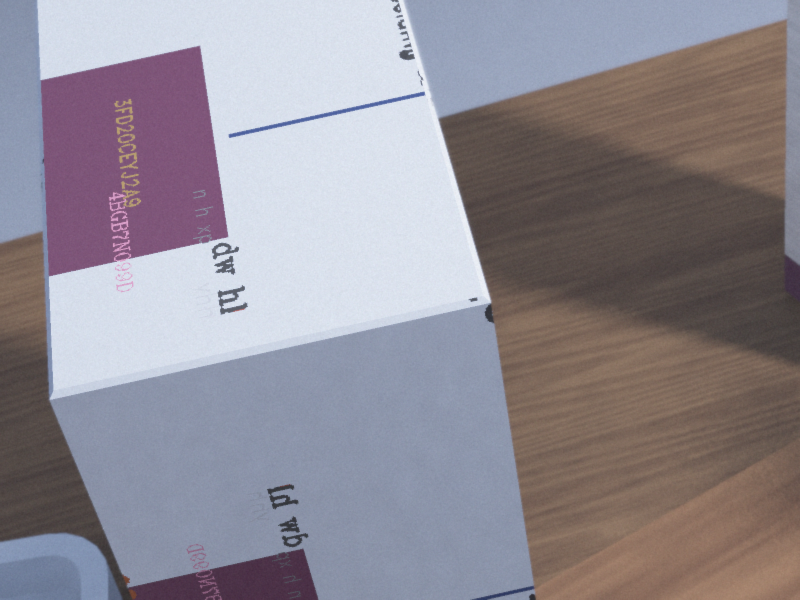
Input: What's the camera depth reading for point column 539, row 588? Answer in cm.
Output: 45.5
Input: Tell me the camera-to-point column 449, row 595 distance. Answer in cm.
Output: 28.9
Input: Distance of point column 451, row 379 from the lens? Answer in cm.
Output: 25.5
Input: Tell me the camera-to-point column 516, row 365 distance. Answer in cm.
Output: 51.0
